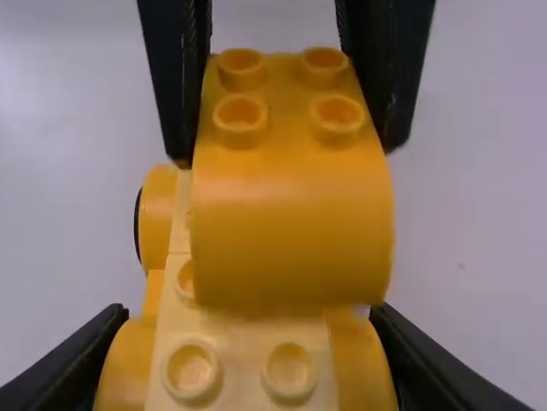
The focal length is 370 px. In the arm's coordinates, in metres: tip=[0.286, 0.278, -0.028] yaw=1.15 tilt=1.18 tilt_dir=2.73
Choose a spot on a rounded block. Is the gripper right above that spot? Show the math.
Rounded block: at (290, 185)
Going straight down, the gripper lands at: (249, 324)
Gap right in the picture ≈ 0.008 m
Gap up in the picture ≈ 0.002 m
Picture right, in the arm's axes = (cos(yaw), sin(yaw)) = (cos(1.15), sin(1.15)) = (0.408, 0.913)
Picture up, in the arm's axes = (-sin(yaw), cos(yaw)) = (-0.913, 0.408)
Move = gap right × picture right + gap up × picture up = 0.008 × (0.408, 0.913) + 0.002 × (-0.913, 0.408) = (0.001, 0.008) m
Goal = tip + move = (0.286, 0.278) + (0.001, 0.008) = (0.287, 0.286) m
Length of the move = √(0.001² + 0.008²) = 0.008 m
Lined up (within 0.02 m)? 0.008 < 0.02, so yes
